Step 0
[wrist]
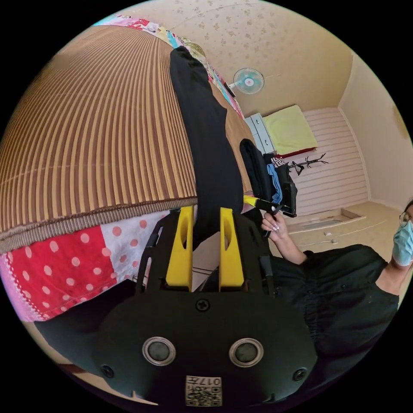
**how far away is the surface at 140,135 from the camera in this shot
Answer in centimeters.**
12.4cm.

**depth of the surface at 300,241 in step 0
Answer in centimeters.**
122.6cm.

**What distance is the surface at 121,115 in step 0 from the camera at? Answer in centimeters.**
10.0cm.

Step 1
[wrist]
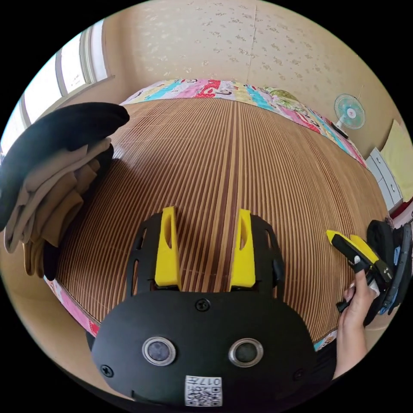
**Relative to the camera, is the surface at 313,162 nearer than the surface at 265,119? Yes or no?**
Yes.

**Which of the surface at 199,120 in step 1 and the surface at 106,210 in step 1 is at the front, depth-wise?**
The surface at 106,210 in step 1.

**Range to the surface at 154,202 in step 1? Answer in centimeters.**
15.5cm.

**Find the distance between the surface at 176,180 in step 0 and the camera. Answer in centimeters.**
16.8cm.

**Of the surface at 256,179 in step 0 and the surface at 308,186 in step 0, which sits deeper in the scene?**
The surface at 308,186 in step 0.

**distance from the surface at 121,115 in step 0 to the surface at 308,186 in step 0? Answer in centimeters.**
282.0cm.

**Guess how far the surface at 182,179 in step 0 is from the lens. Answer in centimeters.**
17.8cm.

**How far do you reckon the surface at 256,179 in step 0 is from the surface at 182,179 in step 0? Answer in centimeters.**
51.2cm.

